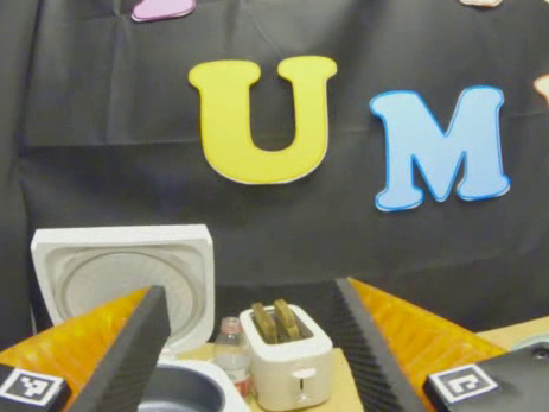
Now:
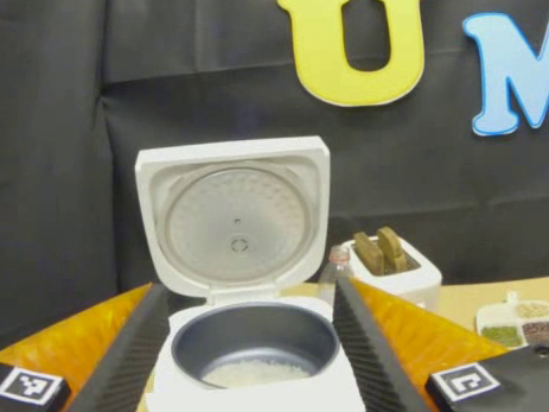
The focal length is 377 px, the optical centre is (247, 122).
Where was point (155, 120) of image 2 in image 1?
[69, 186]
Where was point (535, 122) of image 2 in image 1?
[440, 196]
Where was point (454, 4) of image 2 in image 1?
[364, 81]
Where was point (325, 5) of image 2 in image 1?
[234, 84]
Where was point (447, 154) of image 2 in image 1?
[350, 228]
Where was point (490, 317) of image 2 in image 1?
hidden
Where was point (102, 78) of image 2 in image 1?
[20, 142]
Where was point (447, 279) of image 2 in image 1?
hidden
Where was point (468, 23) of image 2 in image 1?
[376, 102]
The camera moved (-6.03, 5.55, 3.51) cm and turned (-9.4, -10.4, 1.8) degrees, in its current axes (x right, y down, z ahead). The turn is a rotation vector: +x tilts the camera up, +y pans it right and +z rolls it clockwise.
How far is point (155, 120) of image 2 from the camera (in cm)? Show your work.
In image 1: (69, 186)
Lens distortion: too large to triangulate
Depth ≈ 102.5 cm
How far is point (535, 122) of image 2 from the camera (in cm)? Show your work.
In image 1: (440, 196)
Lens distortion: too large to triangulate
Depth ≈ 70.3 cm
